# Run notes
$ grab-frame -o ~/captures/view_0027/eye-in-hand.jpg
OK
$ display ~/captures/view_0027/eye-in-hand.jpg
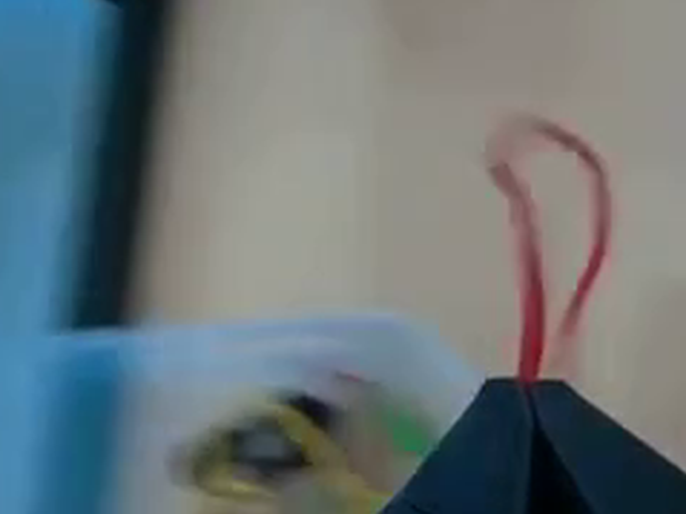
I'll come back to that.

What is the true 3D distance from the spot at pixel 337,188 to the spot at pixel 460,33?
7.0 centimeters

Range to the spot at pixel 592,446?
8.5 centimeters

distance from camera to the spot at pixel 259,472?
32.0 centimeters

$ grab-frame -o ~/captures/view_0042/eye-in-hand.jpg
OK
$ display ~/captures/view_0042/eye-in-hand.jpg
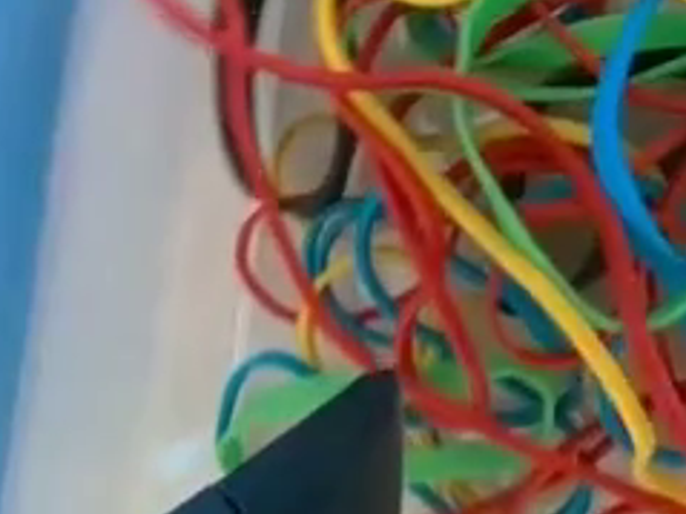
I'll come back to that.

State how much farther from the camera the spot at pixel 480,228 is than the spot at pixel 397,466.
4.6 centimeters

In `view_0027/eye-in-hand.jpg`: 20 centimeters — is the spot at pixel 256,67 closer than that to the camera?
No

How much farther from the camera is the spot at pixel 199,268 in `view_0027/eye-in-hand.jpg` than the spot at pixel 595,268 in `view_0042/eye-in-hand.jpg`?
20.2 centimeters

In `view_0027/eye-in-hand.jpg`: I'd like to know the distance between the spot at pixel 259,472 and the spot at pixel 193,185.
11.5 centimeters

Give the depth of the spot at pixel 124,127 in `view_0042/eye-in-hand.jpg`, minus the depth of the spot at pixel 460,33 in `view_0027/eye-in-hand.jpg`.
-12.3 centimeters

